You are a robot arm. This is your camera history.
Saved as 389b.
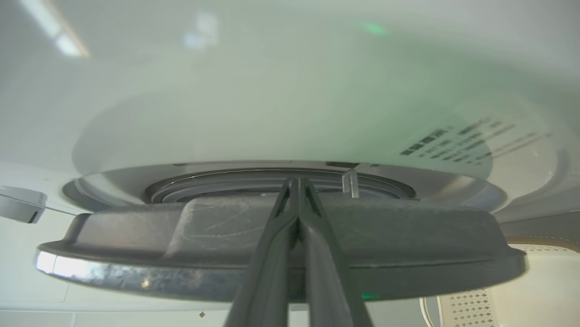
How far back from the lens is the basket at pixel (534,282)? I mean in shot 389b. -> 13.7 inches
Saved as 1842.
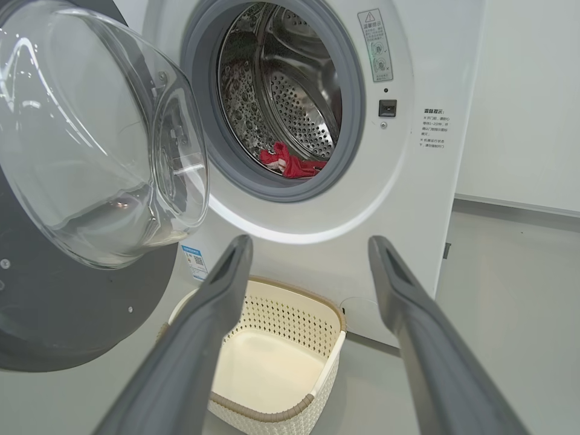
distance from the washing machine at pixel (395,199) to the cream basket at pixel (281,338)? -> 15.5 inches
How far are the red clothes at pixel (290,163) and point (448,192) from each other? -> 11.8 inches
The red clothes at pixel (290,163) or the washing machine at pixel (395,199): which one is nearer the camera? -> the washing machine
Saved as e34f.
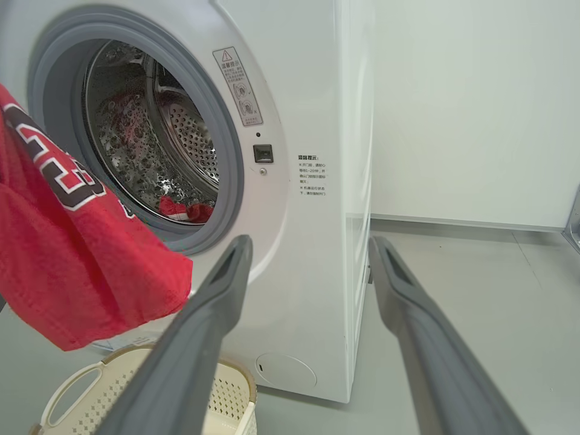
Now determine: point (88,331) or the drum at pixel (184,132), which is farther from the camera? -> the drum at pixel (184,132)
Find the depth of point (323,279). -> 15.3 inches
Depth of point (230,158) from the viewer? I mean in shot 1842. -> 23.2 inches
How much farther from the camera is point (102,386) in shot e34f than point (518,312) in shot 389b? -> 4.4 inches
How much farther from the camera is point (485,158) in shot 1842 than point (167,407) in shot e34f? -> 32.5 inches
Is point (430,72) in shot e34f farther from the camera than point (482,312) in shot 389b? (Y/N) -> Y
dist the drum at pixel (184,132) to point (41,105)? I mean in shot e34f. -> 15.9 inches
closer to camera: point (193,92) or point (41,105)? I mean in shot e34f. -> point (193,92)
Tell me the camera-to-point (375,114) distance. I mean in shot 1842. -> 15.7 inches
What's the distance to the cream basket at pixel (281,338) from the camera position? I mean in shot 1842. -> 25.0 inches
